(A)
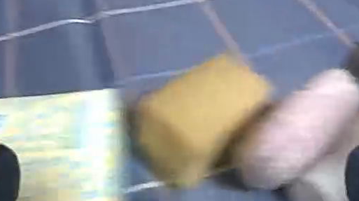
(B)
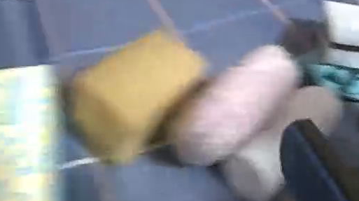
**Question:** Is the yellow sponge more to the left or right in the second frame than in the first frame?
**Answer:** left

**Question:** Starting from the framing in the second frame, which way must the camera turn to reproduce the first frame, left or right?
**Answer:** left

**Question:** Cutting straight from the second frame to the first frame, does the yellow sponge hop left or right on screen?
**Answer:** right

